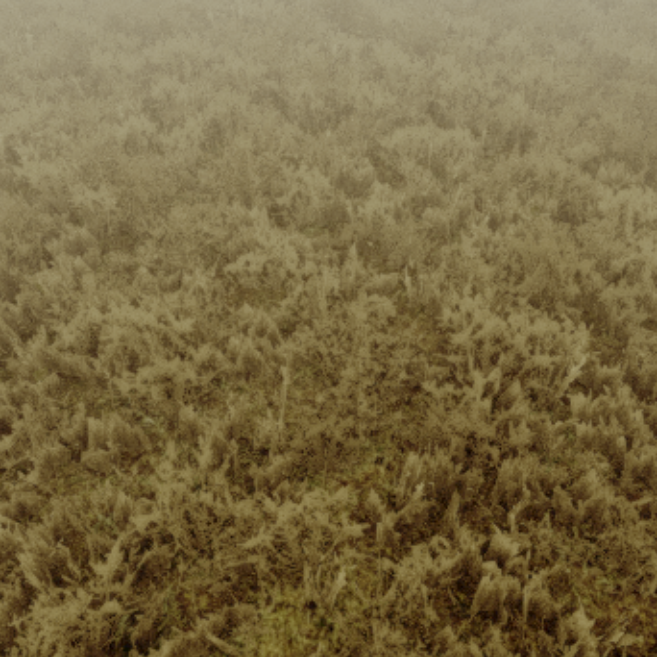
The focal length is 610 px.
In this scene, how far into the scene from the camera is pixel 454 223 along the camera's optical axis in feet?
18.4

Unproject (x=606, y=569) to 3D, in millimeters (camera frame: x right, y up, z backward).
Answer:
(1581, -1345, -3478)

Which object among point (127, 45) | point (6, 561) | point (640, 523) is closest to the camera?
point (640, 523)

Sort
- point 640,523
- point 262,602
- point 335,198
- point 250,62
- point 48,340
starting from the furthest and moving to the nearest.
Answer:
point 250,62 > point 335,198 > point 48,340 > point 262,602 > point 640,523

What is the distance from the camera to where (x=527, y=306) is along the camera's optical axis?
429cm

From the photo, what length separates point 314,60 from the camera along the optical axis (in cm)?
735

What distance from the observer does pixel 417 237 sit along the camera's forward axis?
517 cm

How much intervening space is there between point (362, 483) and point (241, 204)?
3001 mm

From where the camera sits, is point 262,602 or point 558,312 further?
point 558,312

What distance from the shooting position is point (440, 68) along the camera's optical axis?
7035 mm

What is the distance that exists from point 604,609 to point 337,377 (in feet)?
6.55

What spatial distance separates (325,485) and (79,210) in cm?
326

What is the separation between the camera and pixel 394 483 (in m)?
3.70

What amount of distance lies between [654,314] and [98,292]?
13.9ft

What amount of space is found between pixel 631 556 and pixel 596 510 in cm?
35

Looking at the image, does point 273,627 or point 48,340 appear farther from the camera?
point 48,340

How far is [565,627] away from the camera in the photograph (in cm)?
312

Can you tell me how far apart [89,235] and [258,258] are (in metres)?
1.51

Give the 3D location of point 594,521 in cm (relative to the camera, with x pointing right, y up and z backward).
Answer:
(158, -112, -360)

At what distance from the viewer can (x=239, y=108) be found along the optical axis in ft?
22.1

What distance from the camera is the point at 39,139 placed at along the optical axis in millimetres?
6514

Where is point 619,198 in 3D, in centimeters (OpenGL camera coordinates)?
(261, 116, -510)

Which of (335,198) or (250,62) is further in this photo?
(250,62)
